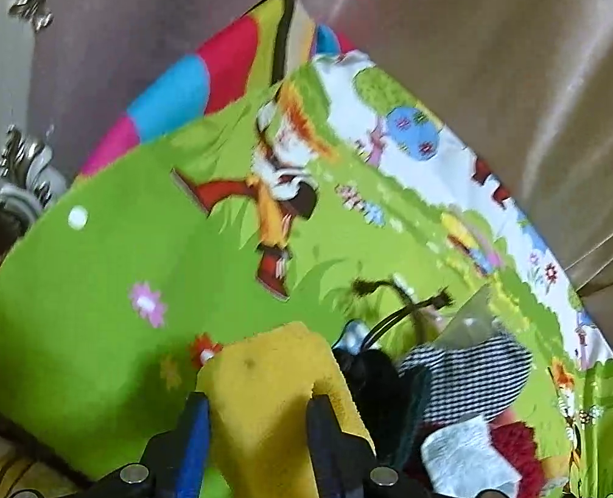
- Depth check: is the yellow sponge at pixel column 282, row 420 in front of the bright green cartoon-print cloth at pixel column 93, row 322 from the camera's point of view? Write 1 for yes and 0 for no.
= 1
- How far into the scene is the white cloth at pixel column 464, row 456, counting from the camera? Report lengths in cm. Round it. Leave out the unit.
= 17
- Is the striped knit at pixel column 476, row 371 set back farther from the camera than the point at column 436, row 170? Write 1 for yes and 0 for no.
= 0
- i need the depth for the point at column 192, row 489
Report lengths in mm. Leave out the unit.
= 73
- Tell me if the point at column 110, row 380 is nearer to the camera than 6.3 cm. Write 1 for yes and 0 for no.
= 0
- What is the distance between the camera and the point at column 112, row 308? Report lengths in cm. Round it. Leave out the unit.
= 16
